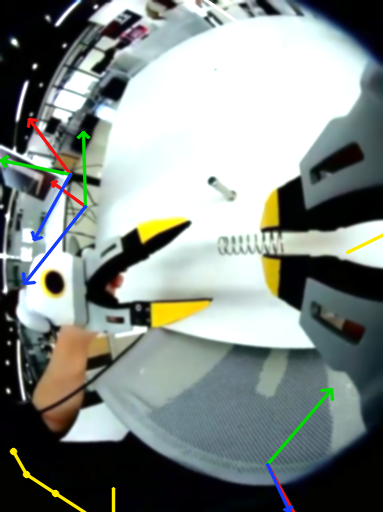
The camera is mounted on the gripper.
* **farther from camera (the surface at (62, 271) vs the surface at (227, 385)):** surface at (227, 385)
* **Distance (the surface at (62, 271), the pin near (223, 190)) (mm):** 201
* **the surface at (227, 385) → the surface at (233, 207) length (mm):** 245
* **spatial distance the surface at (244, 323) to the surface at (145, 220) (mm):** 263
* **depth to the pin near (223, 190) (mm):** 195
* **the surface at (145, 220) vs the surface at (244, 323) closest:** surface at (244, 323)
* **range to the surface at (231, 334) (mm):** 213
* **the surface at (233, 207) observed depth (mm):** 223
